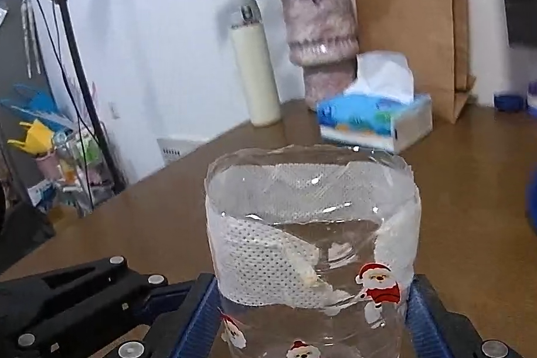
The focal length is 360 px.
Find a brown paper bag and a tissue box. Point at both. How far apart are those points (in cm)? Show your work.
Brown paper bag: pixel (411, 4), depth ≈ 50.4 cm
Tissue box: pixel (349, 118), depth ≈ 47.4 cm
Difference across the image ≈ 22.2 cm
Depth difference = 50.4 - 47.4 = 3.0 cm
Total distance = √(difference across the image² + depth difference²) = √(22.2² + 3.0²) = 22.4 cm
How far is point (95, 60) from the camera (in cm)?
141.0
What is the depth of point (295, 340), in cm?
9.9
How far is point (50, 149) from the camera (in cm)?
180.5
